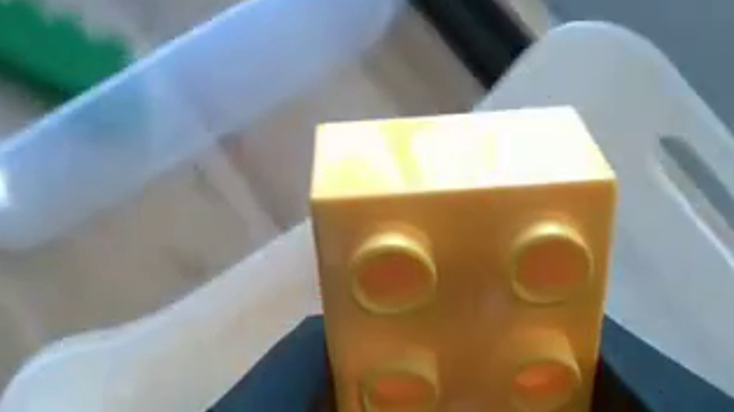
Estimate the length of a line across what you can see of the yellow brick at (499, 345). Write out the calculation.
Physical size: about 3.0 cm
Endpoints: (333, 360), (600, 337)
Size in pixels = sqrt((600 - 333)^2 + (360 - 337)^2) = 268 px
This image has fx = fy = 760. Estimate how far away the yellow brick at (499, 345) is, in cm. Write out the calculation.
Distance from the camera = focal length * physical size / size in pixels = 760 * 3.0 / 268 = 8.5 cm
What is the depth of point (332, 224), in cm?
7.8
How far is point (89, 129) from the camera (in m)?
0.20
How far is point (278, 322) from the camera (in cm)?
25.1
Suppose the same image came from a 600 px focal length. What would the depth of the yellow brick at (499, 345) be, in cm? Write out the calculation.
Distance from the camera = focal length * physical size / size in pixels = 600 * 3.0 / 268 = 6.7 cm
